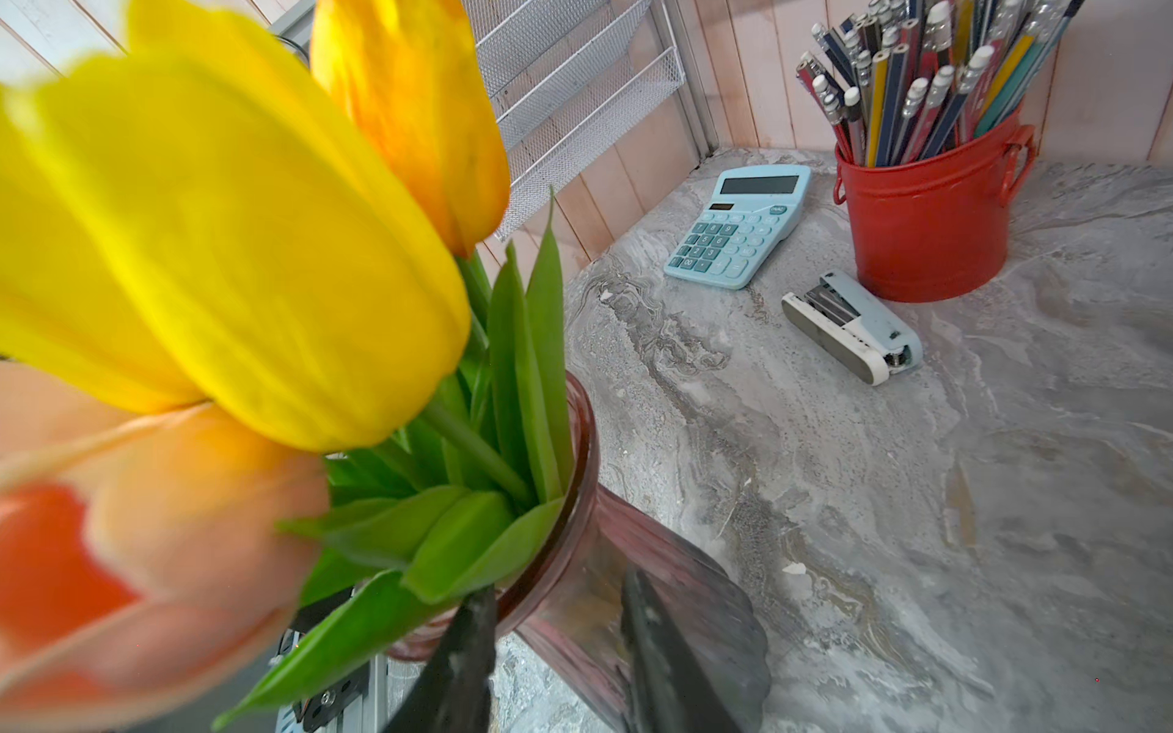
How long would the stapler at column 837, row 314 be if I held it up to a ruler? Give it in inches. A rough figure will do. 4 inches
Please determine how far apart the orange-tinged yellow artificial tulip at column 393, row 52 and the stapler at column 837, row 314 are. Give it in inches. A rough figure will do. 14 inches
